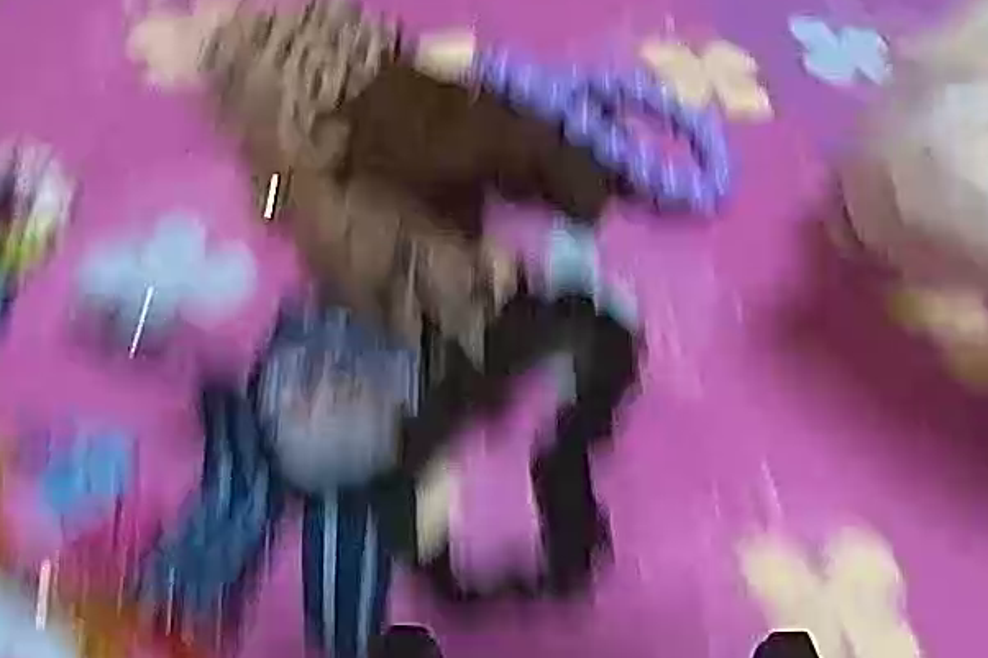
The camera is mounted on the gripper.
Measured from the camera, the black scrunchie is 7.9 in away.
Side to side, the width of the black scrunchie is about 1.6 in.
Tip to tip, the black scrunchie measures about 2.4 in.
